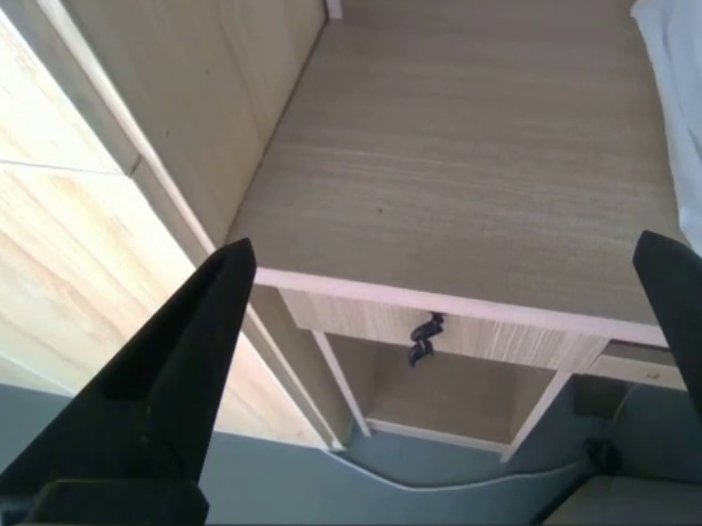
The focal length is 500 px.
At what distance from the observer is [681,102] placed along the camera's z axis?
367 mm

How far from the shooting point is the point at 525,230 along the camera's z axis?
0.380 metres

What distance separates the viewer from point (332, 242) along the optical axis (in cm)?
39.5

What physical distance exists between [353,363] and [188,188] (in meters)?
0.453

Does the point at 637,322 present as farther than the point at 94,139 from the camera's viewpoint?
Yes

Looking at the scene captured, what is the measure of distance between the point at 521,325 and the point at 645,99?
0.253 m

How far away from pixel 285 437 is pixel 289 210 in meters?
0.599

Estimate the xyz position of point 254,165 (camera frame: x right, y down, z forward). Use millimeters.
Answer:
(-84, -85, 440)

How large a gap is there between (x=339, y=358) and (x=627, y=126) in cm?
43.0

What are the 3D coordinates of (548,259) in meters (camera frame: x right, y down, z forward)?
(0.152, -0.003, 0.364)

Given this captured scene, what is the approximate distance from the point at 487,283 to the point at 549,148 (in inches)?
6.03

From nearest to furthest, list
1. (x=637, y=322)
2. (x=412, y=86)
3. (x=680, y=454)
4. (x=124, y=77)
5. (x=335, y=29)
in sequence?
(x=124, y=77)
(x=637, y=322)
(x=412, y=86)
(x=335, y=29)
(x=680, y=454)

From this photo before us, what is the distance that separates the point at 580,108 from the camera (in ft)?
1.465

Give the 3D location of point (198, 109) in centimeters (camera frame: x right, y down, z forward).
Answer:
(-10.3, -10.5, 34.5)

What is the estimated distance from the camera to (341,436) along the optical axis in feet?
3.079

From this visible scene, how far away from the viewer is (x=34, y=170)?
31.5 cm

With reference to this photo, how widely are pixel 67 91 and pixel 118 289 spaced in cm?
23.4

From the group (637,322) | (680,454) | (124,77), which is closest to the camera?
(124,77)

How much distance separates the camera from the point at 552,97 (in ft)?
1.506

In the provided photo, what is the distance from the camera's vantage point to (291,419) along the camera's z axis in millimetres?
766

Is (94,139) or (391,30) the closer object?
(94,139)

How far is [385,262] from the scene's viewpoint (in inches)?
14.92

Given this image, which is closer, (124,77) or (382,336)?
(124,77)
